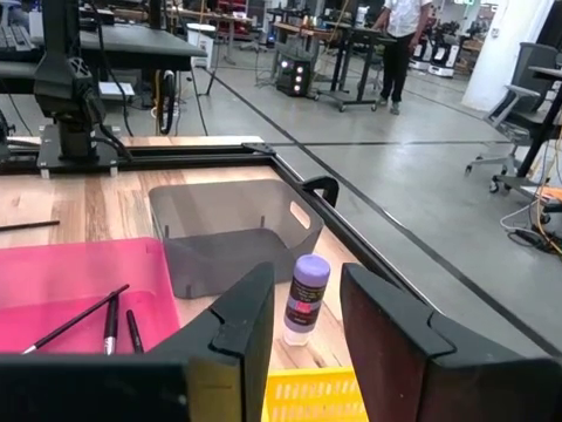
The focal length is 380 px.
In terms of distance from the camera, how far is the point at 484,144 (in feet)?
15.055

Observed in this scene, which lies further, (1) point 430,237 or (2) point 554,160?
(2) point 554,160

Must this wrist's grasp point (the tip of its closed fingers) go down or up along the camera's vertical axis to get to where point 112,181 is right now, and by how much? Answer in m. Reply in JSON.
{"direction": "up", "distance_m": 0.070}

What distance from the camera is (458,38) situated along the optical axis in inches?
235.09

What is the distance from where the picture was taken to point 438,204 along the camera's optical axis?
2911 millimetres

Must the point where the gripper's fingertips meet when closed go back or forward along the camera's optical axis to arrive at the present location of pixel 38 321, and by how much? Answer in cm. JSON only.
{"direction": "forward", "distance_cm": 26.1}

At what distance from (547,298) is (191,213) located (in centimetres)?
227.5

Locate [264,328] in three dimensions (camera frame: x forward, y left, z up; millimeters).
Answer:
(83, 4, -26)

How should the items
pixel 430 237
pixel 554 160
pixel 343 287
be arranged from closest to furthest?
pixel 343 287
pixel 430 237
pixel 554 160

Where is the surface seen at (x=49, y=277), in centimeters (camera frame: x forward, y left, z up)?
(38.3, 23.7, -6.8)

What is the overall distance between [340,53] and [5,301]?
5.146 metres

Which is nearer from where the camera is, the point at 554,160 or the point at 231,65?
the point at 554,160

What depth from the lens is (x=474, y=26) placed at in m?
5.886

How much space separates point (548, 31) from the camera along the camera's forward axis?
5.261m

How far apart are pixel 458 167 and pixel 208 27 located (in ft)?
13.144

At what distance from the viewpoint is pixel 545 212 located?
2895 mm

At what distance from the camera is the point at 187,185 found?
1.663 ft

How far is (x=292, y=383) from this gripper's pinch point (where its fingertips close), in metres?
0.227

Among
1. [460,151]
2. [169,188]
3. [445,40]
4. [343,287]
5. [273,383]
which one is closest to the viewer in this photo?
[343,287]

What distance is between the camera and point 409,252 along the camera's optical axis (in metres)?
2.267

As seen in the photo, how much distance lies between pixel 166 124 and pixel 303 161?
1.722m

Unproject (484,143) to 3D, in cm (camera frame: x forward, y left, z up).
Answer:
(462.6, -245.1, 81.3)

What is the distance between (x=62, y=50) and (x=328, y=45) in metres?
5.153

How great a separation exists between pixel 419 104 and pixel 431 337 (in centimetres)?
627.9

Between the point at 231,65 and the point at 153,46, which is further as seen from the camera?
the point at 231,65

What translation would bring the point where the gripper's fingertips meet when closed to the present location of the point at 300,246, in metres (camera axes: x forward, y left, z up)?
(0.351, -0.015, -0.024)

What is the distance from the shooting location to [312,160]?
3279mm
